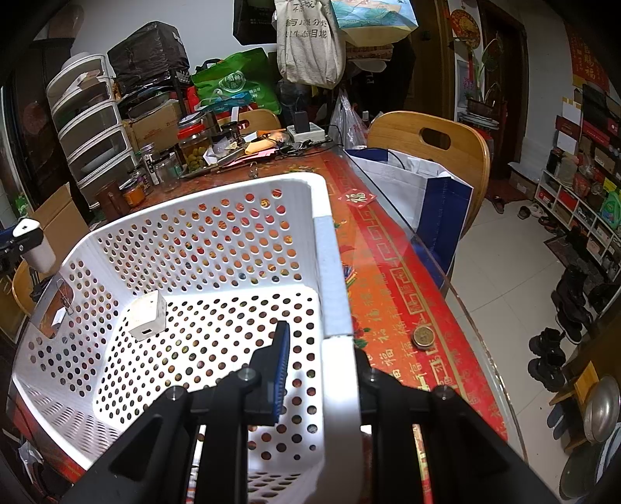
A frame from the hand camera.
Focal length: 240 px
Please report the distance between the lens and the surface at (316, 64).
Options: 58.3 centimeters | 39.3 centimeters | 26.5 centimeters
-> 58.3 centimeters
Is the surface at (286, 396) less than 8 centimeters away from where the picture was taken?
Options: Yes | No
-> No
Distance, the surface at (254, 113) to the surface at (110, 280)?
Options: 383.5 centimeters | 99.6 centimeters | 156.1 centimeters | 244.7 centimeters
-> 99.6 centimeters
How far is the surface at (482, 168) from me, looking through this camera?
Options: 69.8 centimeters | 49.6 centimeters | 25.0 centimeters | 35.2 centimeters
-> 35.2 centimeters
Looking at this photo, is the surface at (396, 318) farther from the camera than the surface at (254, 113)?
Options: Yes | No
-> No
